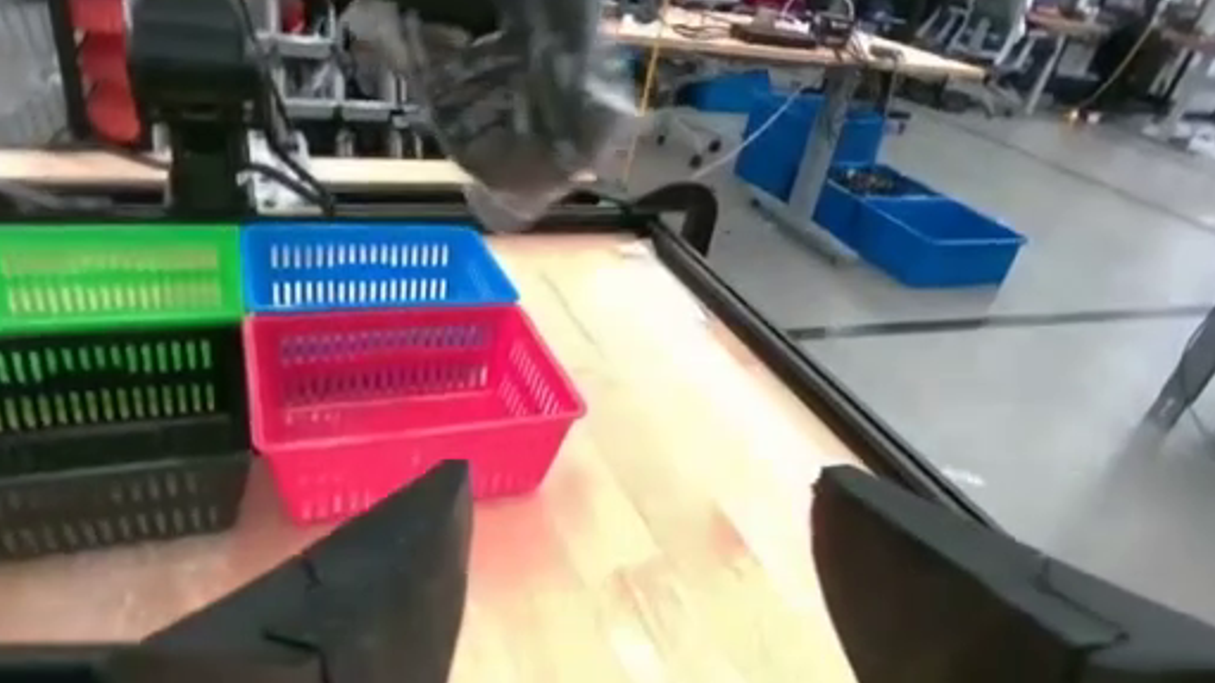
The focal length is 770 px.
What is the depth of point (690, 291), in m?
0.631
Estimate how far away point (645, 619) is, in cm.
34.1
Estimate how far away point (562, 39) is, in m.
0.255
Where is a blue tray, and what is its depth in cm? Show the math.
Pixel: (317, 267)
Opposite edges: (243, 268), (500, 268)
Span in the image = 500 − 243 = 257 px
True span ≈ 15.5 cm
Depth = focal length × true span / span in the image = 770 × 15.5 / 257 = 46.4 cm
